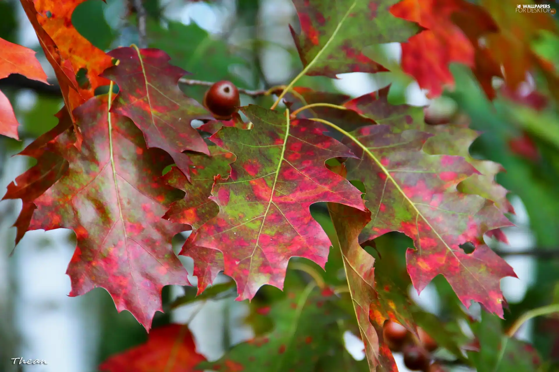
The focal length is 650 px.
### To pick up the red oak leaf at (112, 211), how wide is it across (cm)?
About 7.2 centimeters.

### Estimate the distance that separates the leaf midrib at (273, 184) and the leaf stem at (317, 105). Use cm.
About 8.1 centimeters.

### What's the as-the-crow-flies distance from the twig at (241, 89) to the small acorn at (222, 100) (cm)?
About 2.7 centimeters.

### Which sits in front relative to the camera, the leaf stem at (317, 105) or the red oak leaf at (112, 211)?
The red oak leaf.

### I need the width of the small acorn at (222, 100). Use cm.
About 1.9 centimeters.

